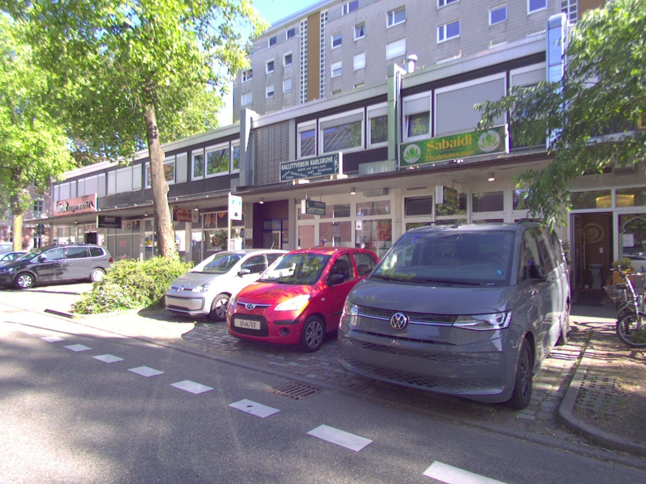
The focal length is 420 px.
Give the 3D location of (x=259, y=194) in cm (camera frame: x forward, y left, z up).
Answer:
(1573, 244, 177)

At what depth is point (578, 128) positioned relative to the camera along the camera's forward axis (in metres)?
6.24

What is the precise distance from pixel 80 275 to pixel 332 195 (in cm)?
1125

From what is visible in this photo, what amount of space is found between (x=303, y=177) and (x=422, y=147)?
4350 millimetres

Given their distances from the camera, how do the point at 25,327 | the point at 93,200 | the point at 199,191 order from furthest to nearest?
the point at 93,200
the point at 199,191
the point at 25,327

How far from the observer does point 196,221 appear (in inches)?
805

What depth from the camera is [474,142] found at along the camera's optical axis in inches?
444

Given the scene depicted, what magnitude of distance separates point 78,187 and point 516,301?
3263 centimetres

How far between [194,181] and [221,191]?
2.32 metres

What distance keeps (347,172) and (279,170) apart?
11.6 ft

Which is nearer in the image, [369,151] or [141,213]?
[369,151]

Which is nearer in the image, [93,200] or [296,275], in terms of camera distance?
[296,275]

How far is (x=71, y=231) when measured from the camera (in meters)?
30.1

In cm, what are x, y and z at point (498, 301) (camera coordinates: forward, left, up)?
(394, -159, -53)

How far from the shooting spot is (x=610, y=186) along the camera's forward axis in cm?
1130

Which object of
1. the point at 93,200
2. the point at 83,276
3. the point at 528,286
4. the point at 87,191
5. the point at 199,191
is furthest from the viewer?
the point at 87,191

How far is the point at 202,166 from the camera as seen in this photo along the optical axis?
22.3 m

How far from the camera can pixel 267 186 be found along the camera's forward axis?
18.2m

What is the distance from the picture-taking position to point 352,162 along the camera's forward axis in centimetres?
1573

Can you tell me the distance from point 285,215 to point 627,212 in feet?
39.0

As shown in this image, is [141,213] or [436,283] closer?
[436,283]

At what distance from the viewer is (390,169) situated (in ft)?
47.0

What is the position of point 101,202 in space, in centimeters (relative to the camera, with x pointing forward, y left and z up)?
(2740, 1526, 266)
